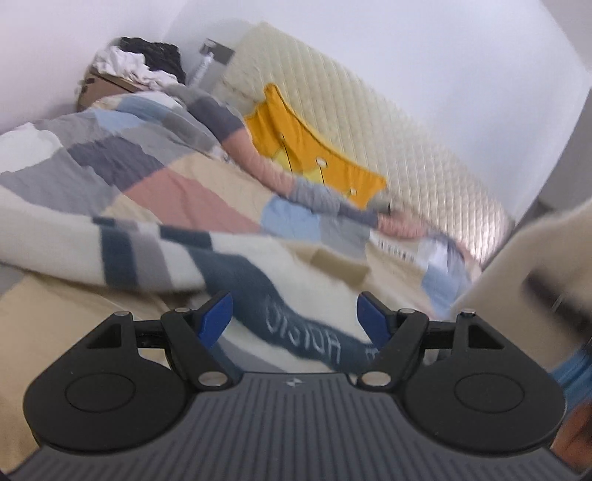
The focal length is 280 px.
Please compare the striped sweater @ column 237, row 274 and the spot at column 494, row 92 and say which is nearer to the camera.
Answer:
That's the striped sweater @ column 237, row 274.
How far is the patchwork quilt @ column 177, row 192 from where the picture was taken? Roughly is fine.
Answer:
I'd say 49 centimetres.
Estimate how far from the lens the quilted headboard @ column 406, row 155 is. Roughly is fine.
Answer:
It's about 121 centimetres away.
